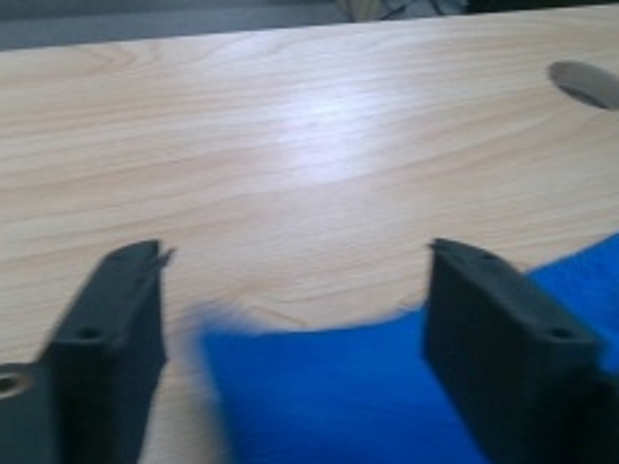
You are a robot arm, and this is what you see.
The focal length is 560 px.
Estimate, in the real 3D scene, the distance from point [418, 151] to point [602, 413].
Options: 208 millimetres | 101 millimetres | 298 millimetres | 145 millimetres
208 millimetres
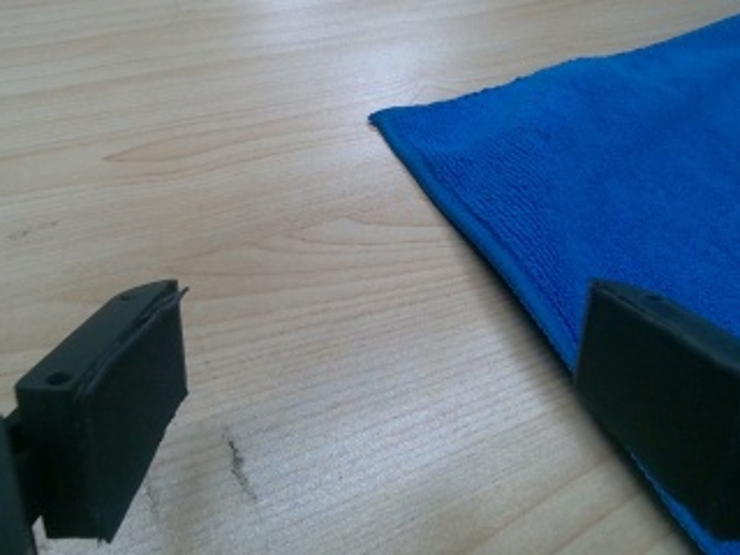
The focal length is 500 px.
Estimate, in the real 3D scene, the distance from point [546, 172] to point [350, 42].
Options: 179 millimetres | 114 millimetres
114 millimetres
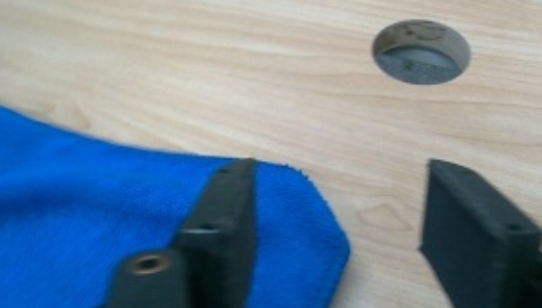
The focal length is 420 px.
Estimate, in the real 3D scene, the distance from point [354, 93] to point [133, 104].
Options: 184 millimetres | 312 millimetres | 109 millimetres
109 millimetres
